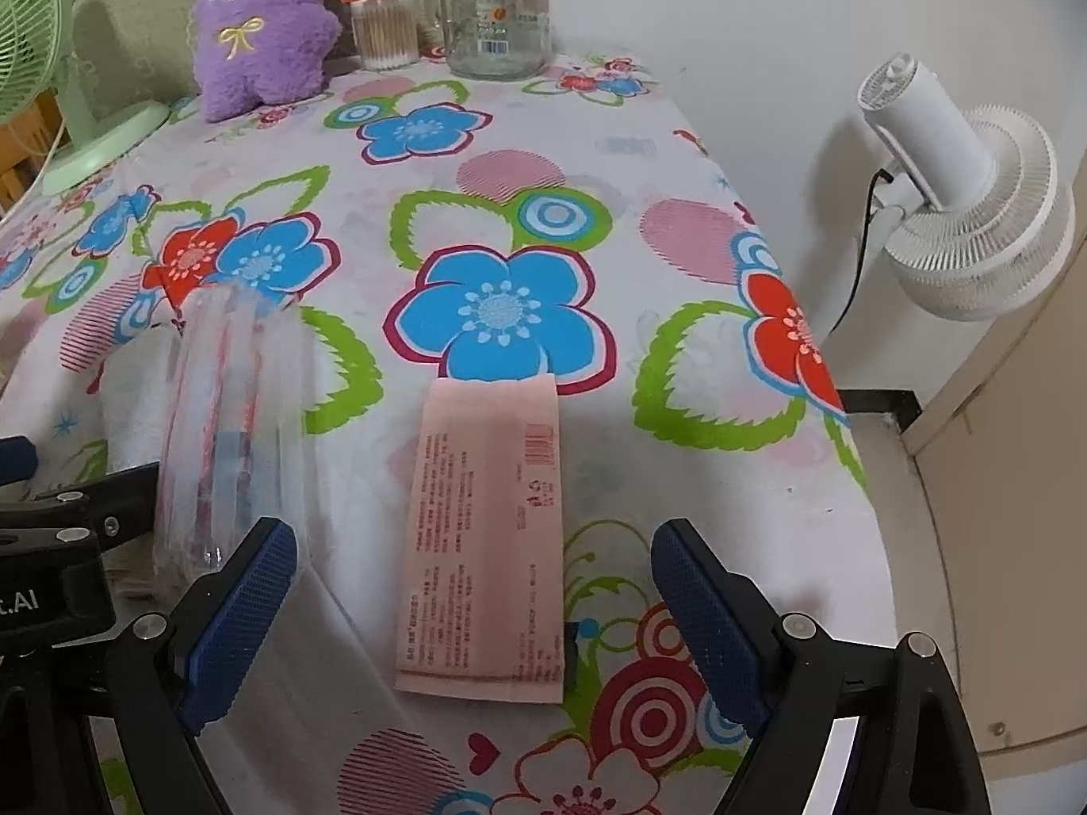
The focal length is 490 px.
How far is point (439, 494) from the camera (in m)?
0.124
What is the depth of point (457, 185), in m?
0.225
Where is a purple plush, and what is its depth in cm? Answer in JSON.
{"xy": [267, 28], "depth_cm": 29.1}
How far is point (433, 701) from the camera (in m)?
0.100
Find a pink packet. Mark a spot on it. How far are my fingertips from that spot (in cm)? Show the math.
Where the fingertips would meet: at (476, 526), depth ≈ 12.9 cm
Pink packet: at (483, 566), depth ≈ 11.2 cm
Ahead = object depth - fingertip depth = 11.2 - 12.9 = -1.7 cm
Right of the fingertips ≈ 0.1 cm
Down from the fingertips ≈ 0.5 cm
Total distance = sqrt(ahead^2 + right^2 + down^2) = sqrt((-1.7)^2 + 0.1^2 + 0.5^2) = 1.8 cm
